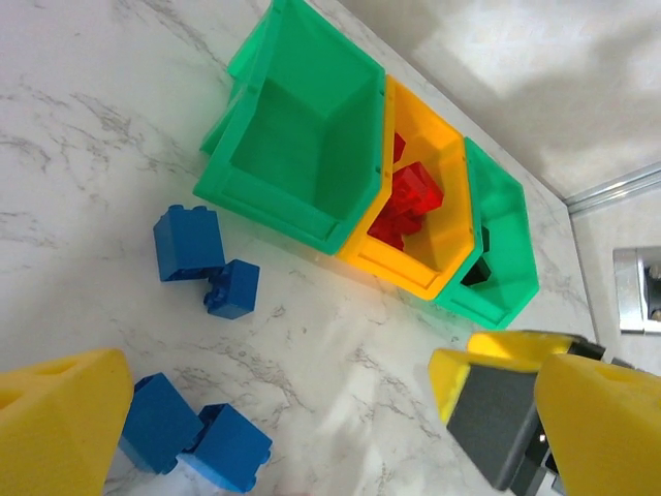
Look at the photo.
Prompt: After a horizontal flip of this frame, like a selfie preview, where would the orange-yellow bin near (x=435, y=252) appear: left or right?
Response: left

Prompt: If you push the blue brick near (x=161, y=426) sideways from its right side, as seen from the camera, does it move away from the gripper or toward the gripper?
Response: away from the gripper

